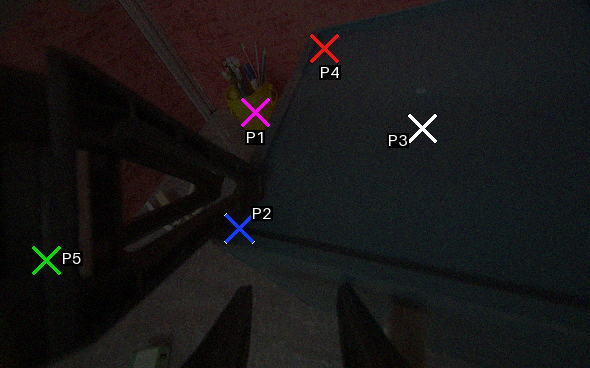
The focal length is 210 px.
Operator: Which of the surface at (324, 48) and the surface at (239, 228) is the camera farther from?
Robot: surface at (324, 48)
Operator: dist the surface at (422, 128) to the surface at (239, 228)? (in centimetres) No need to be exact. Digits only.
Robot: 10
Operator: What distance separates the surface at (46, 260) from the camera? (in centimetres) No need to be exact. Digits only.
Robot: 4
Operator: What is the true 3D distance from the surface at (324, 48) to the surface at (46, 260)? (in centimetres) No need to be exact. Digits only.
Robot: 20
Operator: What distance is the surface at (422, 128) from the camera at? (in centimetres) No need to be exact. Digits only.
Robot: 10
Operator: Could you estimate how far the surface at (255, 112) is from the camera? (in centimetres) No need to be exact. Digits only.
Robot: 43
